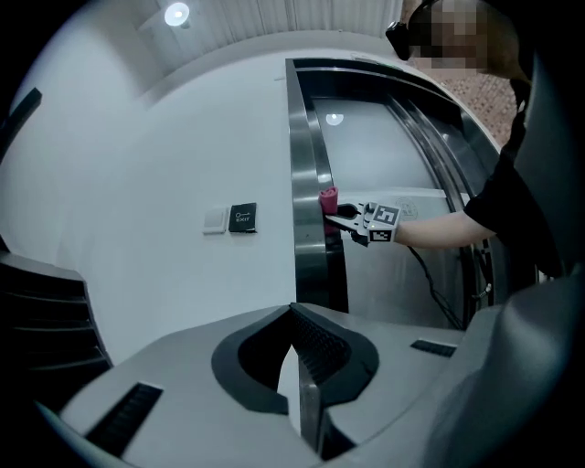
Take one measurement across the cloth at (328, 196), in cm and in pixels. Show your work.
Physical span ≈ 7.1 cm
Opposite edges: (328, 187), (328, 214)
Span in the image = 214 - 187 = 27 px
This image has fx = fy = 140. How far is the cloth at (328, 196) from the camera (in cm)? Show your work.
Depth = focal length × physical span / span in the image = 140 × 7.1 / 27 = 36.8 cm
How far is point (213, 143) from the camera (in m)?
0.566
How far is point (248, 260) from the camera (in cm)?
37.3
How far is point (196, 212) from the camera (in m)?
0.448
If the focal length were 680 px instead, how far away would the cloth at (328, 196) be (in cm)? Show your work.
Depth = focal length × physical span / span in the image = 680 × 7.1 / 27 = 178.8 cm
